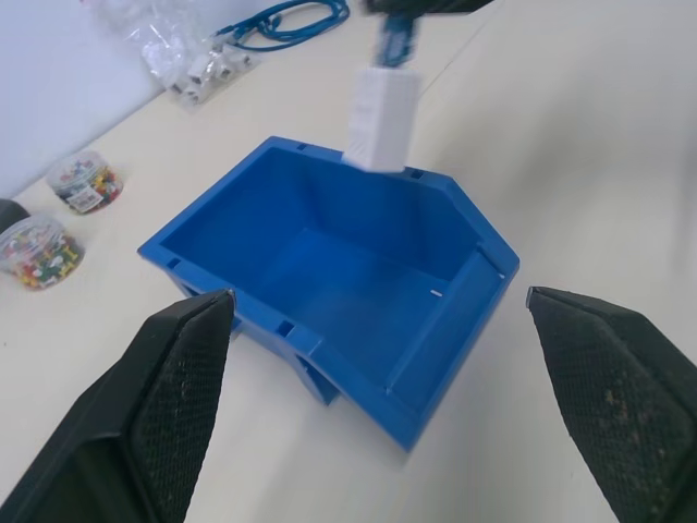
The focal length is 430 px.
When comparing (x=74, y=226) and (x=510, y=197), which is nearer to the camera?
(x=510, y=197)

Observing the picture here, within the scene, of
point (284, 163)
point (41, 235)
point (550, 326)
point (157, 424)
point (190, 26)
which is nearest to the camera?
point (157, 424)

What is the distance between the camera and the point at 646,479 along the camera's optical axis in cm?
6.3

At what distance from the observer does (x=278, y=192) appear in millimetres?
302

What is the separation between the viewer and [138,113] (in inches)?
22.98

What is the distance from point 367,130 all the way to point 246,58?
473mm

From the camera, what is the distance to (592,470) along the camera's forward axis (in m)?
0.076

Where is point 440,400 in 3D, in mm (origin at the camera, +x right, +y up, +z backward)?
(48, -71, -223)

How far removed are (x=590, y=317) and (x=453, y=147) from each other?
30.9 centimetres

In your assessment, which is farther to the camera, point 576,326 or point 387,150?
point 387,150

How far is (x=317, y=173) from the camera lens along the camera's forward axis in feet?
0.933

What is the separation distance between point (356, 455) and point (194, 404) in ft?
0.536

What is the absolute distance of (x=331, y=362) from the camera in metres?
0.176

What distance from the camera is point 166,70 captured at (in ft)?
1.865

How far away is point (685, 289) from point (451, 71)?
1.047 feet

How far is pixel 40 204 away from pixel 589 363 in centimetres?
57.6

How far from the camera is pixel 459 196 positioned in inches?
8.75

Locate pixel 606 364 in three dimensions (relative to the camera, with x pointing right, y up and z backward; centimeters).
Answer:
(4.4, -1.7, -7.2)

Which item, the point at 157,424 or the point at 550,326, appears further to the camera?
the point at 550,326

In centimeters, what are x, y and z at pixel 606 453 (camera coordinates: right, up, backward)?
(4.4, -3.2, -7.2)

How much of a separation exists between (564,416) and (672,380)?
27 millimetres

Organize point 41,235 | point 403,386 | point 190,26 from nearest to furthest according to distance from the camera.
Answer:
1. point 403,386
2. point 41,235
3. point 190,26

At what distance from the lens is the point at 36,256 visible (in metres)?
0.363
